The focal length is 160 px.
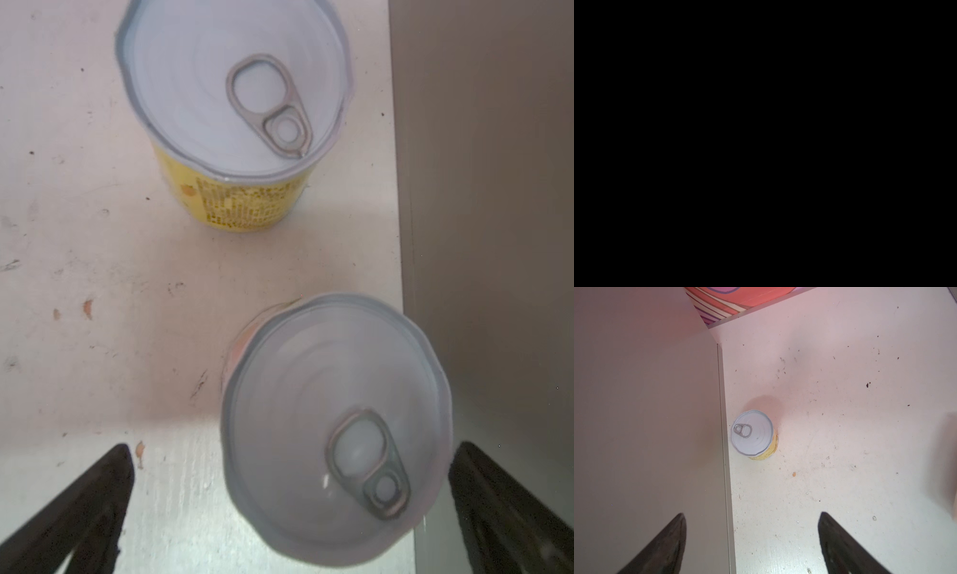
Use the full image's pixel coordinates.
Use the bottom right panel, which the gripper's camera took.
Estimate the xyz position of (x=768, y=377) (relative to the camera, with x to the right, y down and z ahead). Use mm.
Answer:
(2, -110, 354)

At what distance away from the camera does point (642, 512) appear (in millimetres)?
133

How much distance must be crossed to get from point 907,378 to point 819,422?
15.8cm

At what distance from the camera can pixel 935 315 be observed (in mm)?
315

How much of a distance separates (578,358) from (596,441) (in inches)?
2.22

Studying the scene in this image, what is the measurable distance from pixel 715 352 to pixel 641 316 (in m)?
0.207

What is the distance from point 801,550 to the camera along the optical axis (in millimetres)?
266

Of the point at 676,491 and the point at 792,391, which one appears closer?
the point at 676,491

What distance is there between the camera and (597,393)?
11.0 centimetres

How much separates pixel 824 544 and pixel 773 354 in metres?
0.351

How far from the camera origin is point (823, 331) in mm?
353

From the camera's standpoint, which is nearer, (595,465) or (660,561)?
(660,561)

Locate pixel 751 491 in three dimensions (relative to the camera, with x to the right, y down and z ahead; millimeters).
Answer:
(-28, 107, 302)

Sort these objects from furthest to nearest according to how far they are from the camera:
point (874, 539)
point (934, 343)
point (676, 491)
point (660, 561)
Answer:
point (934, 343) → point (874, 539) → point (676, 491) → point (660, 561)

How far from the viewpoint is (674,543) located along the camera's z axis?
0.246ft

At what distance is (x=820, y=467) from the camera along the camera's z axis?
29.0 centimetres

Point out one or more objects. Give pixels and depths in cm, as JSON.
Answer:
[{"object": "yellow can", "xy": [753, 433], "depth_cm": 26.5}]

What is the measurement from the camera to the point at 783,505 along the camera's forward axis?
0.287m
